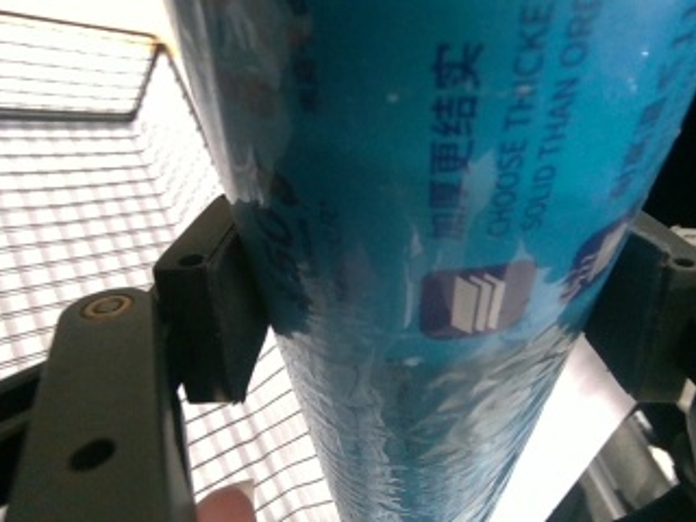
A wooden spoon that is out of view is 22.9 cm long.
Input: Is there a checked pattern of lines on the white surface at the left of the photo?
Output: Yes, the white surface at the left has a checked pattern of lines.
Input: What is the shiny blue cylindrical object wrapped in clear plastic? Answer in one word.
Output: Roll
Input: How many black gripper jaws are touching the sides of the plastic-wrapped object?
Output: There are two black gripper jaws.
Input: The spot at pixel (294, 344) is less than 19 centimetres from camera, true? (yes/no)
Output: Yes.
Input: How far away from the viewer does the blue roll at (442, 218) sit? Tell me briefly.
Output: Maybe 5.6 centimetres.
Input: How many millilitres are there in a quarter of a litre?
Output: 250 millilitres
Input: For this image, determine the depth of the spot at pixel (218, 292). Tell me briefly.
Output: 8.0 centimetres from the camera.
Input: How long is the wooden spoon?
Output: The wooden spoon is 22.9 cm long.
